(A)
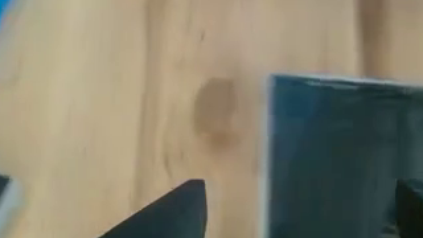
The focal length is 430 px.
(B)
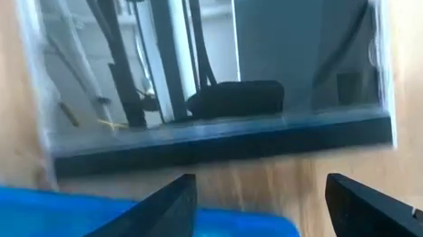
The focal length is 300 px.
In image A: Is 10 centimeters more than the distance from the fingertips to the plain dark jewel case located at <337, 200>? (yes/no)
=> yes
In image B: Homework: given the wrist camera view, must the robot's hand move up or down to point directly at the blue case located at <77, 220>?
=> down
